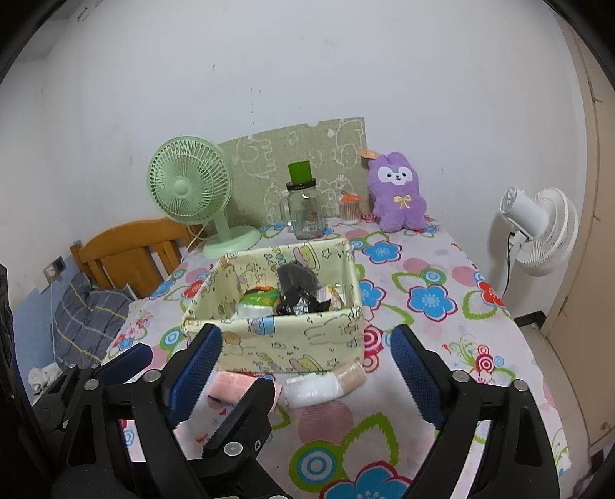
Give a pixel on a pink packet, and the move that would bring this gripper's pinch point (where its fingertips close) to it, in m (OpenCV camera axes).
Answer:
(234,384), offset (-0.087, 0.111, 0.123)

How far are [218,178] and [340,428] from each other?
48.8 cm

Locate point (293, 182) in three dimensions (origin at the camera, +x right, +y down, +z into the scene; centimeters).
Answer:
(-2.8, -18.7, 52.8)

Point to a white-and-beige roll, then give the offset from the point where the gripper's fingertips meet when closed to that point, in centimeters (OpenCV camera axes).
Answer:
[323,386], offset (1.8, 9.5, 9.9)

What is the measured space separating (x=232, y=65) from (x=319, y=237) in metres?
0.565

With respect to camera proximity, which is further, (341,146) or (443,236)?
(341,146)

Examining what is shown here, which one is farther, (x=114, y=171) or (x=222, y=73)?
(x=114, y=171)

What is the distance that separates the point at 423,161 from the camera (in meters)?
0.576

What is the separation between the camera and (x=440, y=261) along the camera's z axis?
402mm

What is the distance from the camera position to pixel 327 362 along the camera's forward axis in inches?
9.60

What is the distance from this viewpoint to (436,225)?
534 mm

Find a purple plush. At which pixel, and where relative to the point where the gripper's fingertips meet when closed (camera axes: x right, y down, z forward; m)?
(398, 200), offset (0.216, -0.184, 0.384)

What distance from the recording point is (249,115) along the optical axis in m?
0.559

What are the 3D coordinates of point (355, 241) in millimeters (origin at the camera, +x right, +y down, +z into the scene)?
(113, -50, 529)

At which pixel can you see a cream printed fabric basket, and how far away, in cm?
(307, 341), 22.4 cm

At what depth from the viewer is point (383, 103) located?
1.671 feet

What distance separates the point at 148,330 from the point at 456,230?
890mm

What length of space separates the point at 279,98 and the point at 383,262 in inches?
19.93

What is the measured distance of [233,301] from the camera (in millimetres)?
352

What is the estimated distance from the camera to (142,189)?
0.686 metres

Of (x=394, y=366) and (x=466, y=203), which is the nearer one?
(x=394, y=366)
